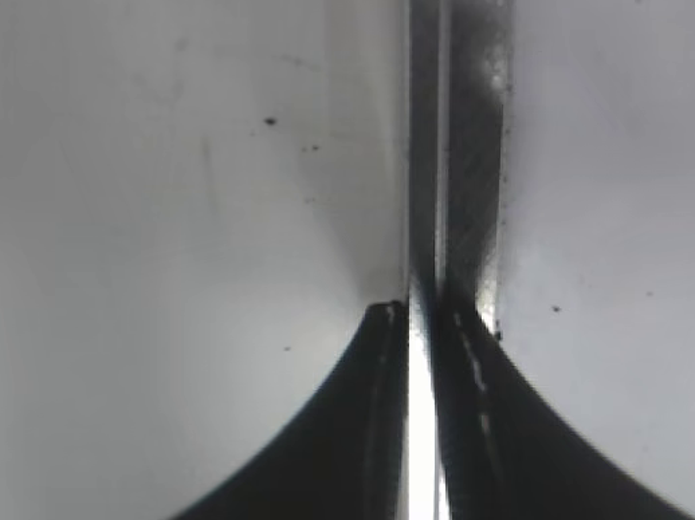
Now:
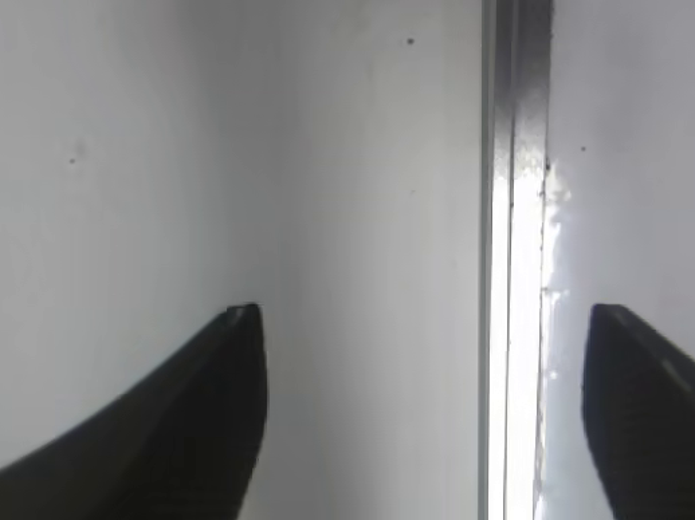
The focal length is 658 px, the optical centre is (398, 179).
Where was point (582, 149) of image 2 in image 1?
[571, 300]
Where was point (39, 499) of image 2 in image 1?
on the gripper
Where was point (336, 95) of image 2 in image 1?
[142, 211]
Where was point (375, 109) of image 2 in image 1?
[214, 233]
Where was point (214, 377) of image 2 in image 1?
on the gripper
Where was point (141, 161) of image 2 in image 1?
out of view
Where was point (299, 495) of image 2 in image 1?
out of view
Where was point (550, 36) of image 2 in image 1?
[521, 119]
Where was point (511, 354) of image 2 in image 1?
out of view
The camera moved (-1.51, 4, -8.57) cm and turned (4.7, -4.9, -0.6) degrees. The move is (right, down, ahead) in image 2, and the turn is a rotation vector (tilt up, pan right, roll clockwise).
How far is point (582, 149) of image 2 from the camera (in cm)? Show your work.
Same point in image 1: (571, 300)
Lens distortion: small
With the camera's turn undone = (571, 300) rotated by (-4.7, 4.9, 0.6) degrees = (635, 363)
Disparity in y = 363 - 149 = 214 px
Pixels from centre = 363 - 179 = 184 px
Depth = (focal length * move down - pixels from centre * move ahead) / disparity = (658 * 4 - 184 * (-8.57)) / 214 = (2632 - (-1576.88)) / 214 = 4208.88 / 214 = 19.7 cm
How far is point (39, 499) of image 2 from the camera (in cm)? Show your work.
Same point in image 1: it moves with the camera, so can't triangulate
Depth by eye ≈ 6.5 cm
